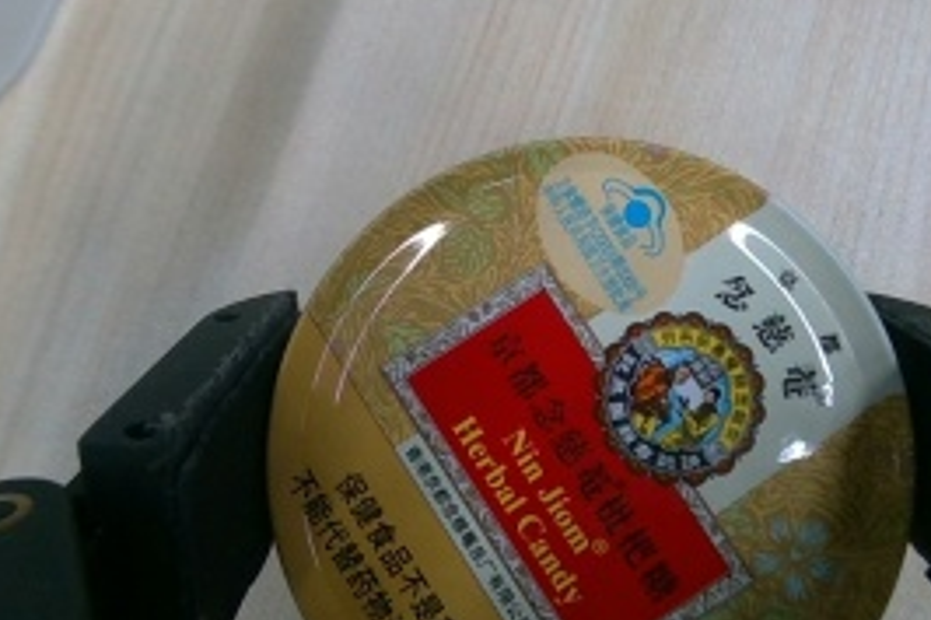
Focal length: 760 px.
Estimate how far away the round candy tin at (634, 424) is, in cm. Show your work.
True size ≈ 6.7 cm
Edges: (273, 428), (907, 421)
Size in pixels = √((907 - 273)² + (428 - 421)²) = 634 px
Depth = focal length · true size / size in pixels = 760 · 6.7 / 634 = 8.0 cm
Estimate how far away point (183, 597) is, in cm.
6.8
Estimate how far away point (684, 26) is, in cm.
13.0
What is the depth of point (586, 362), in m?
0.079
